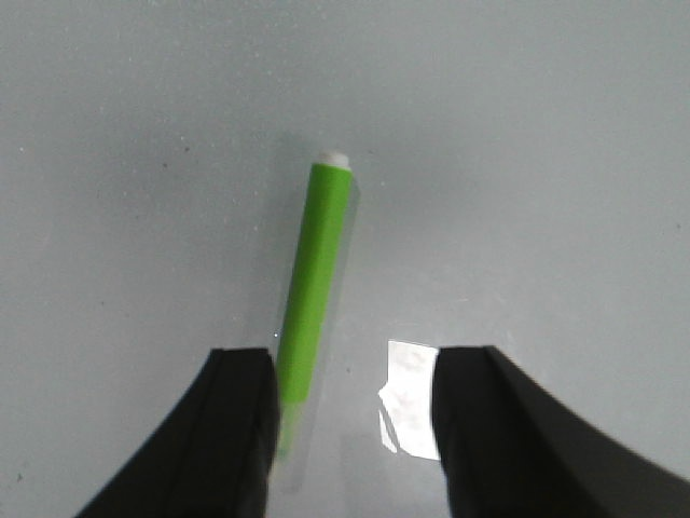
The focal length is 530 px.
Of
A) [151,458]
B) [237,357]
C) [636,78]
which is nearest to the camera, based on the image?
[151,458]

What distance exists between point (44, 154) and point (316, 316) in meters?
0.128

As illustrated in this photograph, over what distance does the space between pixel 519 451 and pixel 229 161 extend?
6.61 inches

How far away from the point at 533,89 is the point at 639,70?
0.139ft

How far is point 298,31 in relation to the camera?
0.213 meters

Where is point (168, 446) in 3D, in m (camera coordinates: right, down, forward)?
(-0.026, 0.030, 0.081)

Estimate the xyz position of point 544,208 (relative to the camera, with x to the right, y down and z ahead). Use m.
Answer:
(0.083, -0.015, 0.216)

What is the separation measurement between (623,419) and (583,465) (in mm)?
178

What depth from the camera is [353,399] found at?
22.4 centimetres

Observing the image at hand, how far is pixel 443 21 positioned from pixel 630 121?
84 mm

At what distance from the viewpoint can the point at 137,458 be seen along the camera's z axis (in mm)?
78

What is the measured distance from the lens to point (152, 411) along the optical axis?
22.5 cm

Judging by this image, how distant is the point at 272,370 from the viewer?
107 mm

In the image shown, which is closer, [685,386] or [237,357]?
[237,357]

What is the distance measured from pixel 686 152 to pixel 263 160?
170 millimetres

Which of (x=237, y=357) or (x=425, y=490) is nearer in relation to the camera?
(x=237, y=357)

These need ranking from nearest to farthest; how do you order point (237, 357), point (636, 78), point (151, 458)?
point (151, 458) → point (237, 357) → point (636, 78)

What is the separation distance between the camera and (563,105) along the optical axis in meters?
0.213

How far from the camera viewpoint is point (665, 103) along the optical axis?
0.213m

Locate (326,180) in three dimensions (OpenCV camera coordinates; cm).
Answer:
(-0.6, -2.5, 20.3)

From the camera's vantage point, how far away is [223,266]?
220mm

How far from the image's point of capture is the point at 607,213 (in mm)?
216

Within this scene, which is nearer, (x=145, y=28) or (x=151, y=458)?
(x=151, y=458)
